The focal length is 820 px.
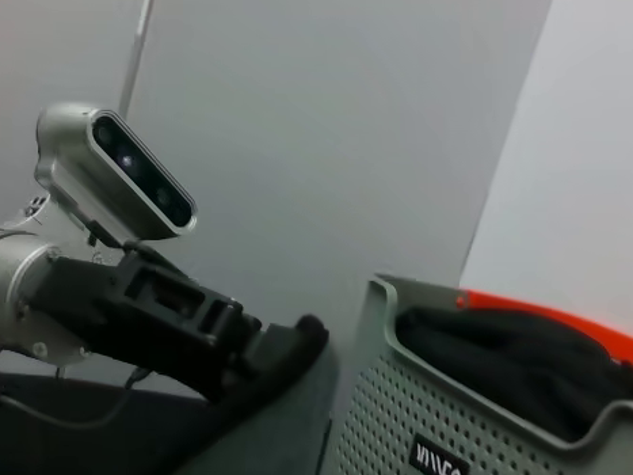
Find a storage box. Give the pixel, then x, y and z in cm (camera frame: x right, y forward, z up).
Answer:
(503, 449), at (10.7, 47.2, -12.2)

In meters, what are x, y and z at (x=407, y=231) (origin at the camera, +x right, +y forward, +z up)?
(0.094, 0.848, 0.006)

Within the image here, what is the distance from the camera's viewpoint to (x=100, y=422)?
26.93 inches

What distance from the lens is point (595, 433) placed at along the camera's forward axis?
1.372 ft

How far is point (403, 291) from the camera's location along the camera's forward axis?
2.155 feet

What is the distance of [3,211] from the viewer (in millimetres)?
697

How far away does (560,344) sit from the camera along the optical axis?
0.521 metres

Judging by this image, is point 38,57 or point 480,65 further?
point 480,65

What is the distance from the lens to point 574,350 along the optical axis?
0.512 metres

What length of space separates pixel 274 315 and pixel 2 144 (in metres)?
0.297

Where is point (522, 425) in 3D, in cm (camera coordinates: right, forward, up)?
(11.4, 45.5, -10.4)

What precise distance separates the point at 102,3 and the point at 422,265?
0.406m

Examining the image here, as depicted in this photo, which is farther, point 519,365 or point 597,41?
point 597,41

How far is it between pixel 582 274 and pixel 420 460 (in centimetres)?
30.5

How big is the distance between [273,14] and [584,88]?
304mm

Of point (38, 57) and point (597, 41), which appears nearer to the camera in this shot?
point (38, 57)

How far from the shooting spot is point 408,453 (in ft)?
1.779

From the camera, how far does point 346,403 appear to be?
62.6cm
